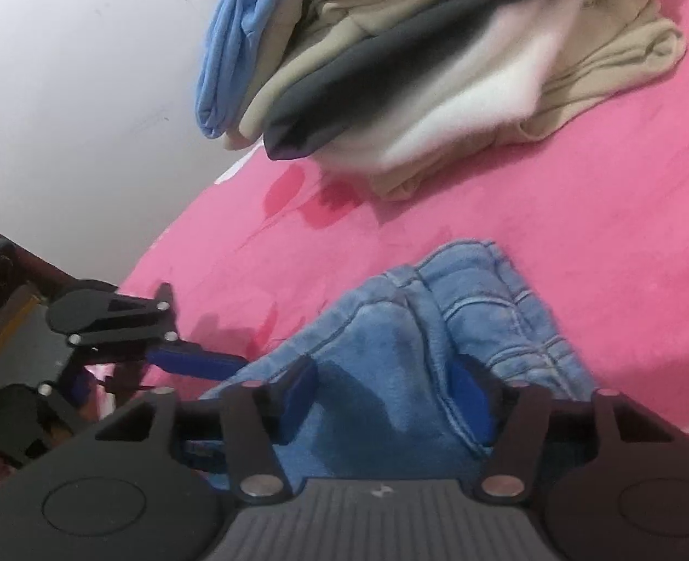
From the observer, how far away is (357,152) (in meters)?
0.194

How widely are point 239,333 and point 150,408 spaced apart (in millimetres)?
195

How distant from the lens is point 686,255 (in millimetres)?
111

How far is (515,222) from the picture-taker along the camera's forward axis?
0.170 m

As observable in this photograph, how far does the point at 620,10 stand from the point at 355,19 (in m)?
0.140

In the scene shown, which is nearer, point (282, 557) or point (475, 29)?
point (282, 557)

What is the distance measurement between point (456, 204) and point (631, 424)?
5.84 inches

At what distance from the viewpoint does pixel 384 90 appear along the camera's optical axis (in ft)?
0.547

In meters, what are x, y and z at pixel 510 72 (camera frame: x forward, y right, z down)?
(0.148, 0.069, -0.089)

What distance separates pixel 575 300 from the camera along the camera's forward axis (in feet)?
0.445

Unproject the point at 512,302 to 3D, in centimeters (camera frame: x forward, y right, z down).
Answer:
(14.0, 6.1, 0.8)

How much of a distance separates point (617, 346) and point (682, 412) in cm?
3.5

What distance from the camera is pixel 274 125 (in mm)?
173

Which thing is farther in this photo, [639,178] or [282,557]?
[639,178]

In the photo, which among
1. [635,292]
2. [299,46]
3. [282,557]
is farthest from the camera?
[299,46]

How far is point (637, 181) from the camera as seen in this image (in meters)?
0.136

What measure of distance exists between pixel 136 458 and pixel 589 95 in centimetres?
22.8

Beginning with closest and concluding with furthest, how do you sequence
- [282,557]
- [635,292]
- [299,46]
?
[282,557]
[635,292]
[299,46]

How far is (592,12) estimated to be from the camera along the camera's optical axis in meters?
0.144

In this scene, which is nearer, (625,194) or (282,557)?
(282,557)

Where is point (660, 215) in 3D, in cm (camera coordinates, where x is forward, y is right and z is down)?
(12.4, 12.3, -2.6)

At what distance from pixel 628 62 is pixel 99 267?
155.8 cm

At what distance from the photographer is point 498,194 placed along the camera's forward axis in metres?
0.184
